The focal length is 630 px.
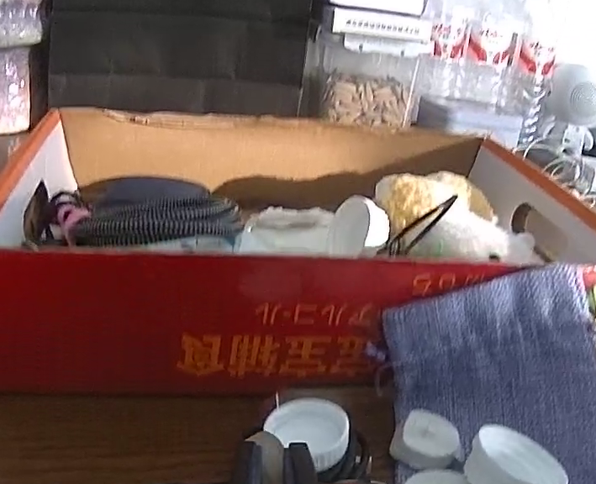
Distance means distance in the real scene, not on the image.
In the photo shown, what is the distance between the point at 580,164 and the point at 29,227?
59.9cm

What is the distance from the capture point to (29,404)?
0.806 ft

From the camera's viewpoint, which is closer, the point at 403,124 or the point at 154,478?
the point at 154,478

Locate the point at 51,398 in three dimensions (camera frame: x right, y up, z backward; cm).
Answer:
(-10.7, -6.6, -25.1)

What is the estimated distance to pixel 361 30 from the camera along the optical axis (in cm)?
56.9

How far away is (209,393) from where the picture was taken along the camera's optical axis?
0.265m

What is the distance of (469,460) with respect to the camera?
0.718 ft

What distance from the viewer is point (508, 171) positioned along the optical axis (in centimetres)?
44.7

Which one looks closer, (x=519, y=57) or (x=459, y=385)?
(x=459, y=385)

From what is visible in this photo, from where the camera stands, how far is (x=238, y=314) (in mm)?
247

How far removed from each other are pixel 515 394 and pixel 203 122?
0.950 ft

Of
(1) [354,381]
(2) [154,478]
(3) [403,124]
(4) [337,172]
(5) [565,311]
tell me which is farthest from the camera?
(3) [403,124]

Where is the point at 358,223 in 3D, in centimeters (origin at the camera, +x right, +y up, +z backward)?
(3.6, 1.1, -37.0)

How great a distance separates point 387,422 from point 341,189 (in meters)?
0.249

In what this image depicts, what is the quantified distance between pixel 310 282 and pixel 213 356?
0.051 metres

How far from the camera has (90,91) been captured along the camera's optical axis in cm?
59.8

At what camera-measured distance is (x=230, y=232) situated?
1.024 feet

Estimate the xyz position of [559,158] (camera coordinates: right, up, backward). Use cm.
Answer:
(30.2, 10.1, -68.1)

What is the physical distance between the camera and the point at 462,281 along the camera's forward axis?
25.7 centimetres

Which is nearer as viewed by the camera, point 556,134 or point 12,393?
point 12,393

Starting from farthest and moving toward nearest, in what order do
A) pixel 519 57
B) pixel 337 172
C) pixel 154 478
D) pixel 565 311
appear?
pixel 519 57, pixel 337 172, pixel 565 311, pixel 154 478

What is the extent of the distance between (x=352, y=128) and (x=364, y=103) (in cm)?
18.5
